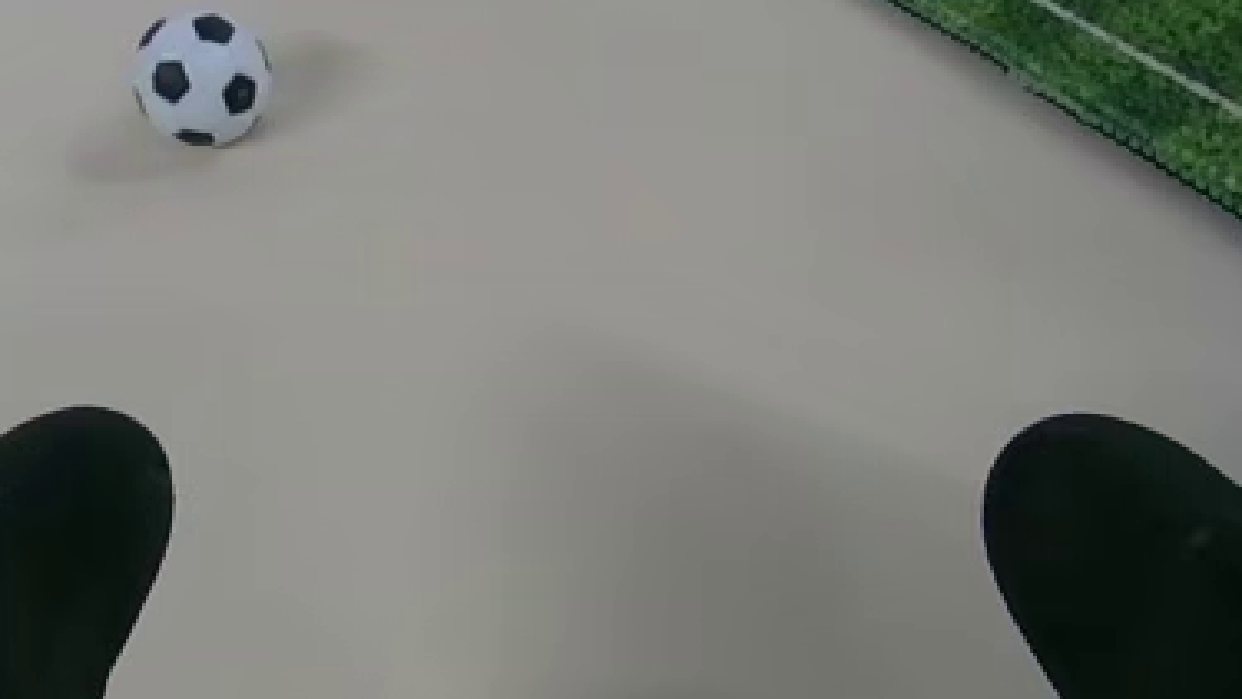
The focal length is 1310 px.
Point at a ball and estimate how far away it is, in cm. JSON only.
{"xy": [203, 81], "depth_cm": 22.8}
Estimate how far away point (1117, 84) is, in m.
0.189
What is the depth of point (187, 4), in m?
0.283
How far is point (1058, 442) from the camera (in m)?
0.096
